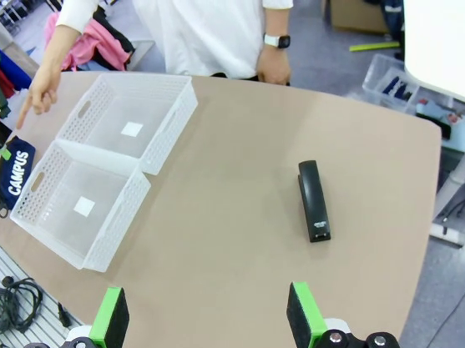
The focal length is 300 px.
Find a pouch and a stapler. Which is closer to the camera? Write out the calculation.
Pouch: at (16, 175), depth ≈ 72.0 cm
Stapler: at (313, 201), depth ≈ 42.1 cm
Comparison: 42.1 < 72.0
Answer: stapler
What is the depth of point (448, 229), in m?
1.106
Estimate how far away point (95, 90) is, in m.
0.703
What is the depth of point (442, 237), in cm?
111.2
